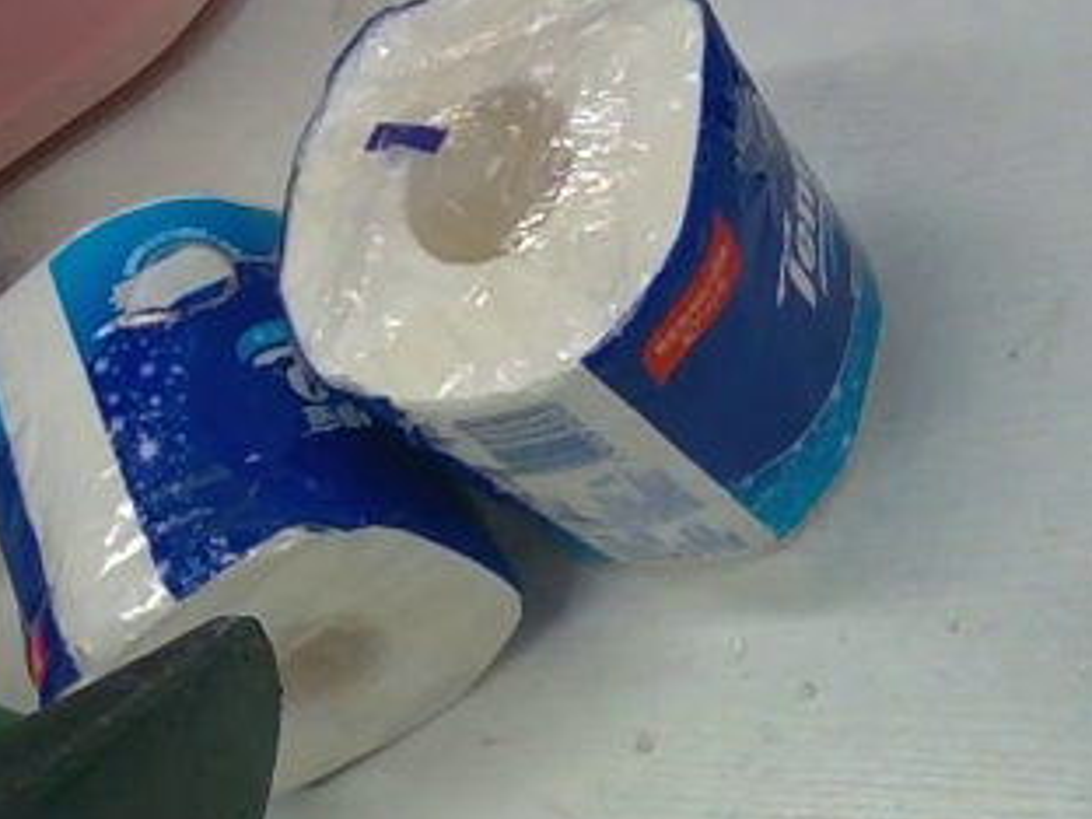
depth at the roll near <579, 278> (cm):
29
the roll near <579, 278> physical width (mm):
99
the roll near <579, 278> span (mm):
144
